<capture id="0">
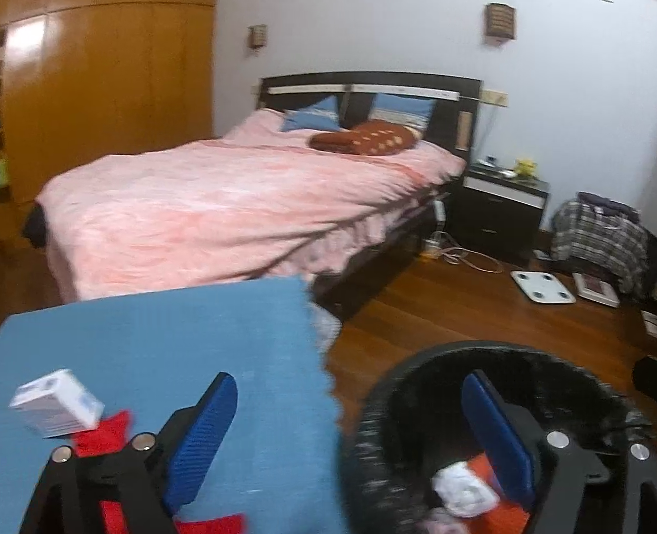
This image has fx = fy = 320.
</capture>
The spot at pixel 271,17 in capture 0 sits 7.5 feet from the camera.
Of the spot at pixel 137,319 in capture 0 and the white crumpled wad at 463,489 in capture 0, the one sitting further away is the spot at pixel 137,319 in capture 0.
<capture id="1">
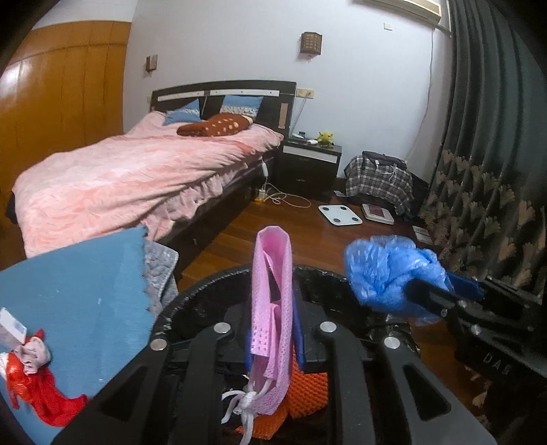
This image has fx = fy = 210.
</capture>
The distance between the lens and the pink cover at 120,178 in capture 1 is 2.0 feet.
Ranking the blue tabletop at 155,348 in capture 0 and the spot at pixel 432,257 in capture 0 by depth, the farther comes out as the spot at pixel 432,257 in capture 0.
